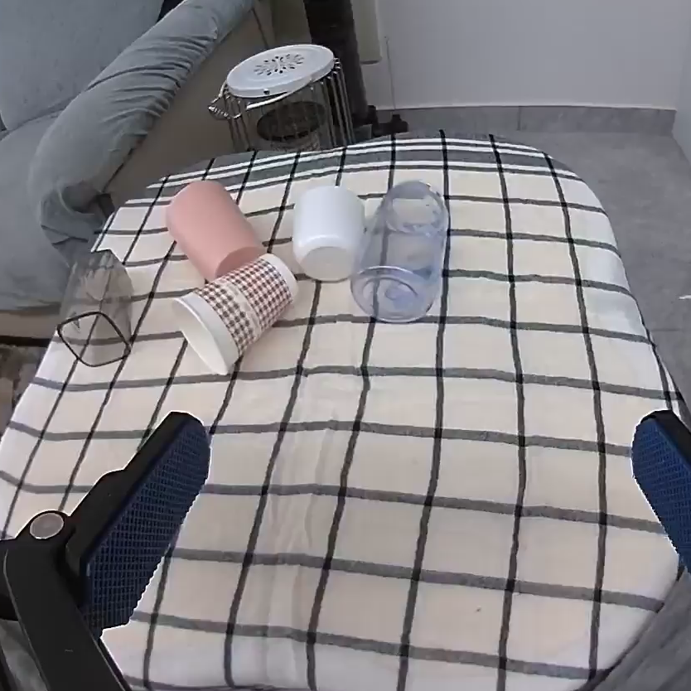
[INFO] the white cup @ 328,231 range from camera: 0.43 meters
[INFO] real length of the white cup @ 328,231: 0.09 meters
[INFO] the white cup @ 328,231 width, estimated: 0.06 meters
[INFO] nearest pick (the checked paper cup @ 239,310, the pink cup @ 215,227): the checked paper cup
